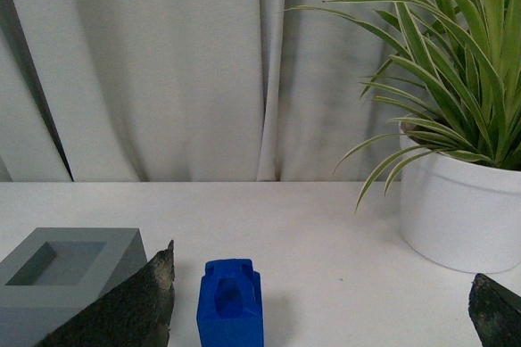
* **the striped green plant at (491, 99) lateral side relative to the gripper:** right
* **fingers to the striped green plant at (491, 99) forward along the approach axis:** 27.4 centimetres
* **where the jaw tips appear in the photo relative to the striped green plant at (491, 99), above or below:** below
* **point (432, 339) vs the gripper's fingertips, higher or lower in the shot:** lower
